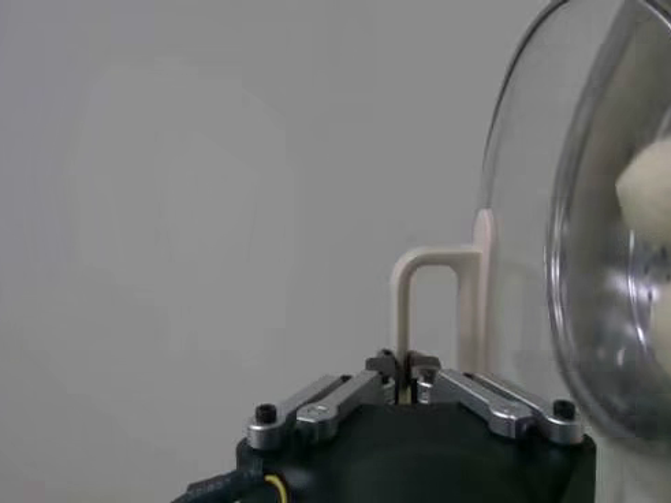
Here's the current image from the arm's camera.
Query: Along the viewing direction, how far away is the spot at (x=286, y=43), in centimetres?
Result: I'd say 55.6 centimetres.
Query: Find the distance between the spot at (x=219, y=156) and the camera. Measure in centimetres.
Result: Roughly 56.9 centimetres from the viewpoint.
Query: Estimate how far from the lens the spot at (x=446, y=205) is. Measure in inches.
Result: Close to 21.7 inches.
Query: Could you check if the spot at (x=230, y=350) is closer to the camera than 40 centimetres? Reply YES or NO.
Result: NO
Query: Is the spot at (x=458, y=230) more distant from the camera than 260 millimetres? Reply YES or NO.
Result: YES
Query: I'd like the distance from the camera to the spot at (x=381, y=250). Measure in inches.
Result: It's about 22.0 inches away.
